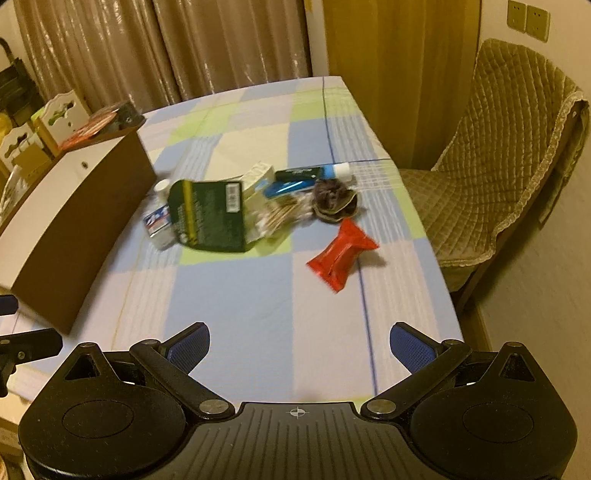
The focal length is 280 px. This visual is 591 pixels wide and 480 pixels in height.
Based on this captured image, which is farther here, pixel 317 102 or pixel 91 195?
pixel 317 102

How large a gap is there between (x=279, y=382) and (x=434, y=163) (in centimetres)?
104.1

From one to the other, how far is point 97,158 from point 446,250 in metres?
0.857

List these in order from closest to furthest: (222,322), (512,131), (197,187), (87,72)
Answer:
1. (222,322)
2. (197,187)
3. (512,131)
4. (87,72)

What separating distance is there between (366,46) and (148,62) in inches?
53.79

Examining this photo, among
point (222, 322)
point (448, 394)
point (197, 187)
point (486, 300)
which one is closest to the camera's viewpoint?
point (448, 394)

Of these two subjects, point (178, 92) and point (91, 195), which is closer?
point (91, 195)

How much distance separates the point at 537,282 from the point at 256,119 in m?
0.834

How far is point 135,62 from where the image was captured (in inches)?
51.04

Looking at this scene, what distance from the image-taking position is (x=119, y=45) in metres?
1.165

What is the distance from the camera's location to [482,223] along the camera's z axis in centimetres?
69.9

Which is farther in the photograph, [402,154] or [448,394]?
[402,154]

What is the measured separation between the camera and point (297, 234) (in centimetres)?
36.1

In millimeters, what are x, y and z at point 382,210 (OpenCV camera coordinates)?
(117, -41, 372)

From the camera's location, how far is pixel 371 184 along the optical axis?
40.8cm

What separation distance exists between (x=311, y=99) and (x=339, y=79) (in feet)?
0.540

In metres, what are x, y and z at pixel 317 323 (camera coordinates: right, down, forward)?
(0.022, 0.084, 0.282)

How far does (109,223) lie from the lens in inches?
15.12

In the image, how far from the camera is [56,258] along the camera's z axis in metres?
0.281

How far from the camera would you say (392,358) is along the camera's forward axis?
0.246 metres

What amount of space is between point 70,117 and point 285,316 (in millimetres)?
1517

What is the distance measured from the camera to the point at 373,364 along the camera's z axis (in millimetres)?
246

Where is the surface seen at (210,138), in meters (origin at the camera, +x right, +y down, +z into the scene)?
(-0.181, -0.220, 0.570)
